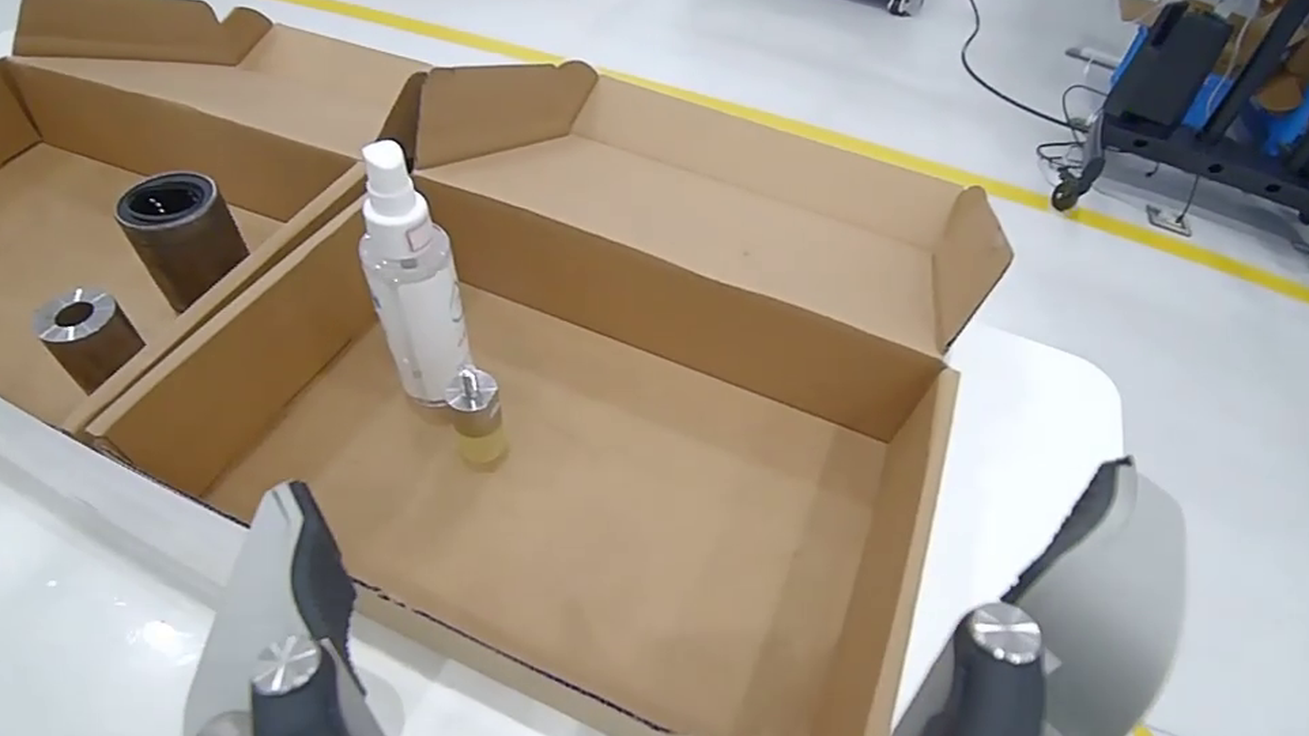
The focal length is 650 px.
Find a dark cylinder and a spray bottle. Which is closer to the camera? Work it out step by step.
Dark cylinder: at (174, 240), depth ~ 33.2 cm
Spray bottle: at (412, 276), depth ~ 29.0 cm
Compare the depths: 29.0 < 33.2
Closer: spray bottle
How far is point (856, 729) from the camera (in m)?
0.23
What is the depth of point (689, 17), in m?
2.19
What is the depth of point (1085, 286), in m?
1.49
